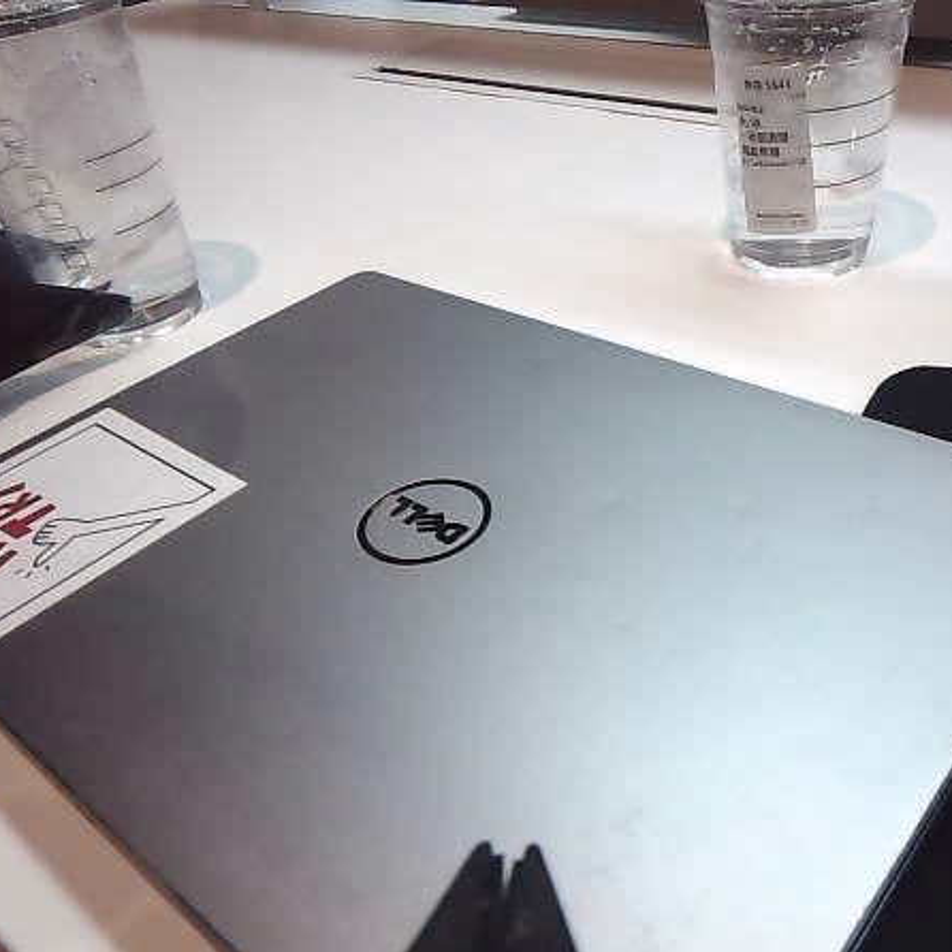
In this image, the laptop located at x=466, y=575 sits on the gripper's left.
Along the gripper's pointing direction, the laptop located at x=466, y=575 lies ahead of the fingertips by six inches.
